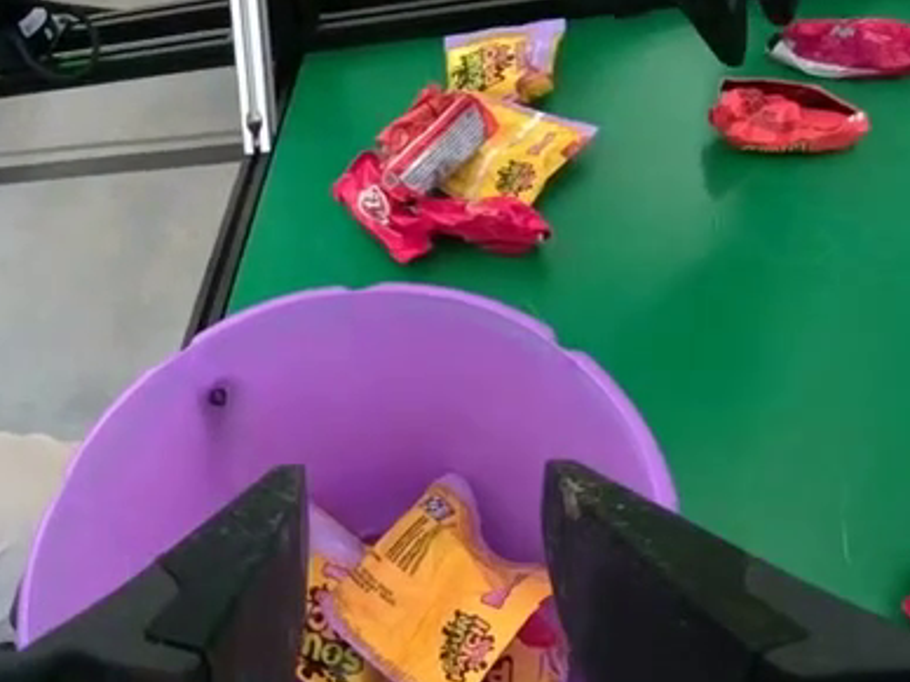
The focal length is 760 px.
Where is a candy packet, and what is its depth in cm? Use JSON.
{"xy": [432, 603], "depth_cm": 26.9}
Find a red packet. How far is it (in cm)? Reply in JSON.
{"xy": [782, 118], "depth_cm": 39.7}
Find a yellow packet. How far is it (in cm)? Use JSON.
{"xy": [334, 671], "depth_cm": 28.4}
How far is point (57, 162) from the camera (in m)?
1.912
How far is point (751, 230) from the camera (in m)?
0.382
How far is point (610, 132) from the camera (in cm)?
44.5
